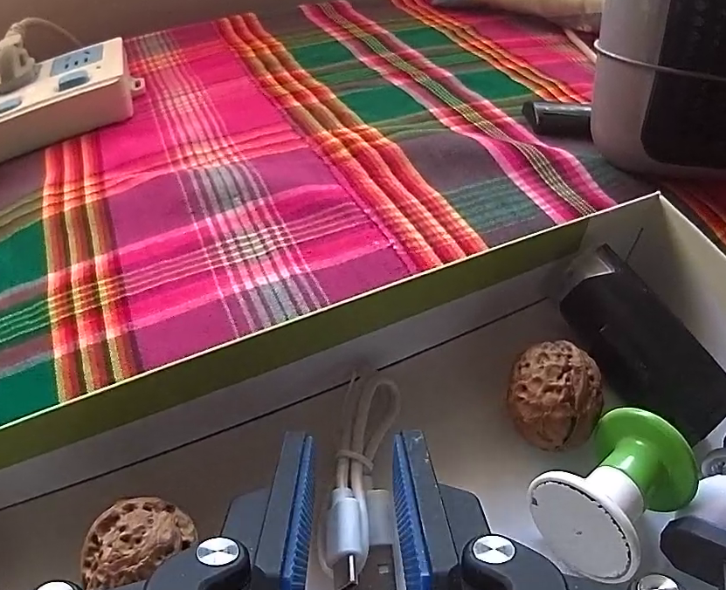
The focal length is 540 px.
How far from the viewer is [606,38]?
0.199 metres

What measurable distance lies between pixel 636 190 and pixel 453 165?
0.089m

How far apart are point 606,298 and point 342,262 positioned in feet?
0.299

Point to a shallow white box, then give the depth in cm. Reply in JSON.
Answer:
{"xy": [267, 380], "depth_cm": 13.6}

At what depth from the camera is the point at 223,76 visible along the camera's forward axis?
297mm

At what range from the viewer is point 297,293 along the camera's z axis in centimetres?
17.9

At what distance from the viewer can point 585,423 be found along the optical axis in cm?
12.8

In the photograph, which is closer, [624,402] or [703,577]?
[703,577]

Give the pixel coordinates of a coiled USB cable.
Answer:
(361, 484)

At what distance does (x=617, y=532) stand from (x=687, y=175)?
0.199m

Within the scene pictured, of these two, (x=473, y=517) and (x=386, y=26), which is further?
(x=386, y=26)

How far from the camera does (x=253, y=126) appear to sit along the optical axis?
255 mm

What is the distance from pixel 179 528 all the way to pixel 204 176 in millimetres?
160

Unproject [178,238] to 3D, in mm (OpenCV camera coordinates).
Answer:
(-70, -22, 197)

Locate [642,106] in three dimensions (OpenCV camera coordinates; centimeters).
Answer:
(12.1, -8.2, 20.0)

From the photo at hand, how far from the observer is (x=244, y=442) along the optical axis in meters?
0.142

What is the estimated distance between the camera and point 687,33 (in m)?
0.173

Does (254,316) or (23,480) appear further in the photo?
(254,316)

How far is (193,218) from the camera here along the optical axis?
8.06 inches
